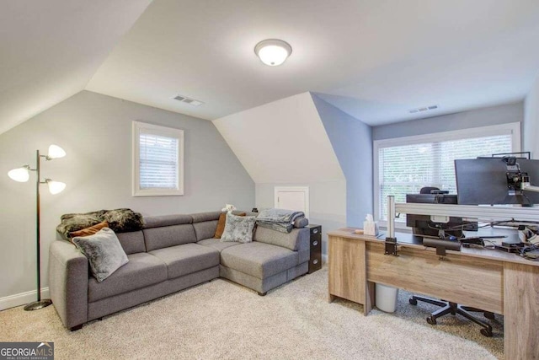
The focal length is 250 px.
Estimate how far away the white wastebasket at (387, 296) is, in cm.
252.9
